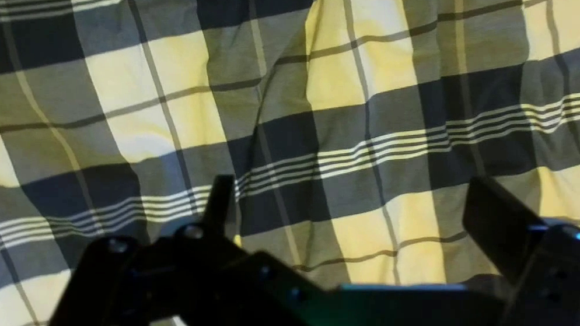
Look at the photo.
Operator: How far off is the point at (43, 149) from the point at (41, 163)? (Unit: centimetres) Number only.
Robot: 2
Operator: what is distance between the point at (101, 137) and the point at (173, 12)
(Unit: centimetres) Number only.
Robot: 19
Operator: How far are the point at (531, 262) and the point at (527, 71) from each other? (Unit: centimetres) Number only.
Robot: 54
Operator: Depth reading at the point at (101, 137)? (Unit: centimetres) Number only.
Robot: 56
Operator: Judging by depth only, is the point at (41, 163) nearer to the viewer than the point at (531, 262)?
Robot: no
